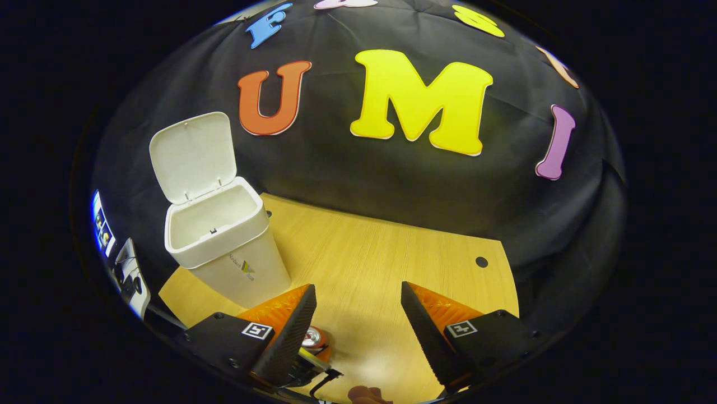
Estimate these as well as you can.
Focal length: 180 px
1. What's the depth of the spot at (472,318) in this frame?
7.2 centimetres
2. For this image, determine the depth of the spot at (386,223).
66.7 centimetres
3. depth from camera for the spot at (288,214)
66.7 centimetres
